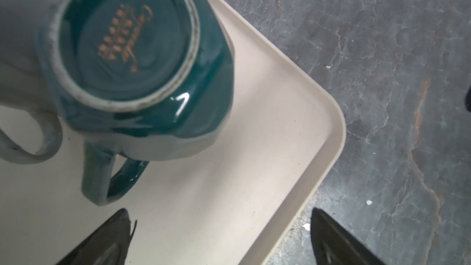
Input: How far laterally do the gripper fingers have to travel to be aligned with the beige tray @ <214, 205> (m)? Use a full sentence.
Output: For the fingers to line up with the beige tray @ <214, 205>, the hand should shift 0.006 m left.
Input: fingertips to the beige tray @ <214, 205>, forward component along the approach axis only (m)? Use a full sentence.
Output: Depth-wise, along the approach, the beige tray @ <214, 205> lies in front of the fingers by 0.046 m.
